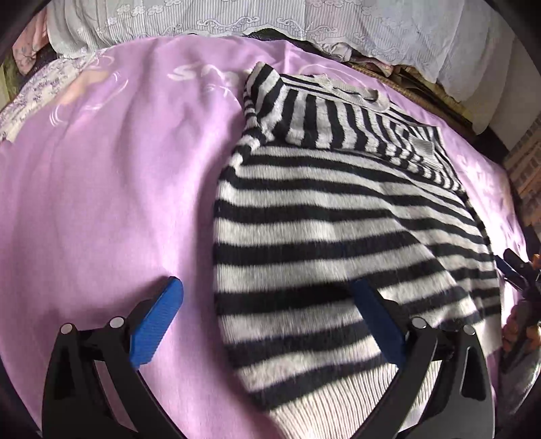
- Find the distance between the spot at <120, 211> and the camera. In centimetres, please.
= 11.8
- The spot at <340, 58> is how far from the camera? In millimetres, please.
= 455
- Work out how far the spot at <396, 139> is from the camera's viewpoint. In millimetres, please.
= 231
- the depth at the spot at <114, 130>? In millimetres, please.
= 152
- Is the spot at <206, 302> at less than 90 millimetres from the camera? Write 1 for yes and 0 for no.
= 0
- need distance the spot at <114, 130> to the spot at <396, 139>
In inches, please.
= 13.5
